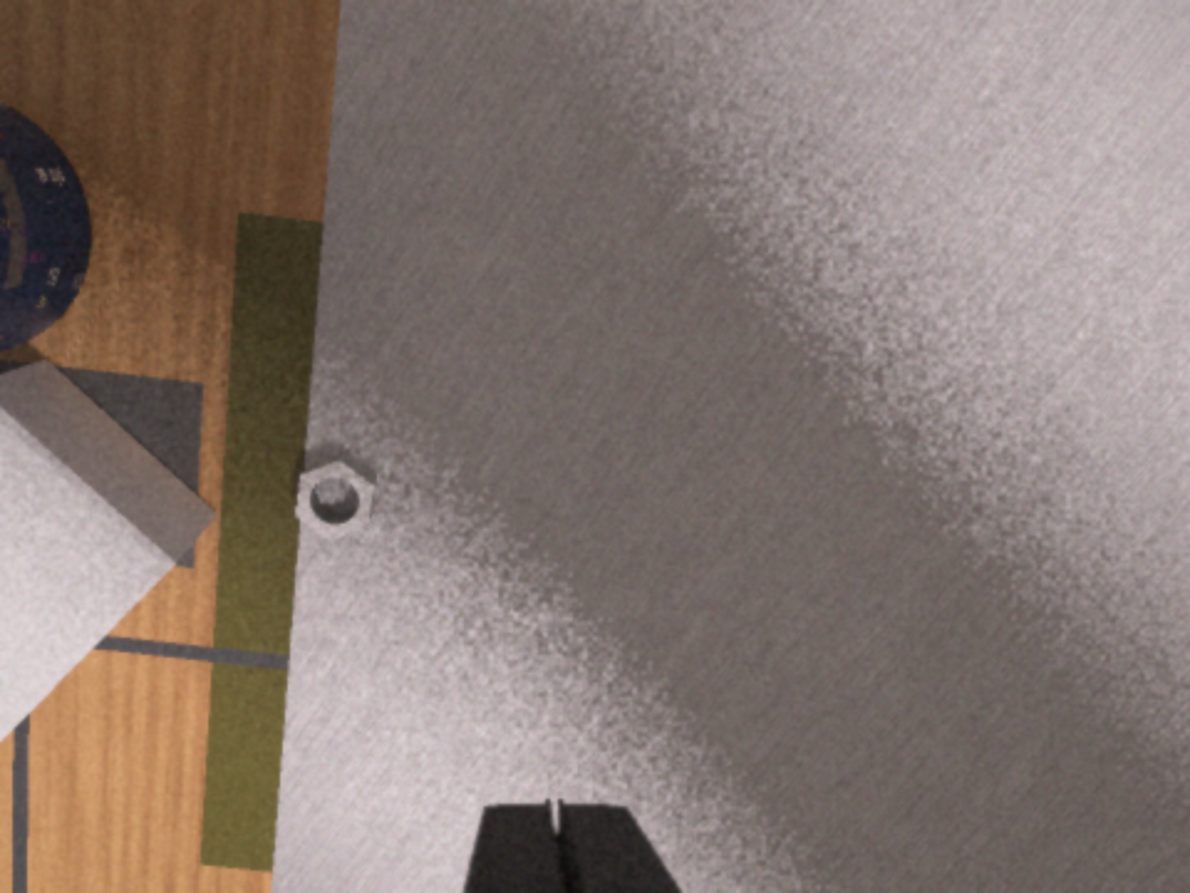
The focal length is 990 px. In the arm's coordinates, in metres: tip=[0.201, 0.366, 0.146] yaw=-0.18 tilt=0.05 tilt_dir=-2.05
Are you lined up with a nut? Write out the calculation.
Nut: at (318, 512)
Where the gripper would land: (517, 507)
Offset right in the picture: about -0.045 m
Offset up in the picture: about 0.000 m
Picture right, in the arm's axes = (cos(yaw), sin(yaw)) = (cos(-0.18), sin(-0.18)) = (0.984, -0.179)
Picture up, in the arm's axes = (-sin(yaw), cos(yaw)) = (0.179, 0.984)
Move = offset right * picture right + offset up * picture up = -0.045 * (0.984, -0.179) + 0.000 * (0.179, 0.984) = (-0.044, 0.008) m
New position = tip + move = (0.201, 0.366) + (-0.044, 0.008) = (0.157, 0.374) m
Length of the move = sqrt((-0.044)^2 + 0.008^2) = 0.045 m
Lined up (within 0.02 m)? 0.045 >= 0.02, so no
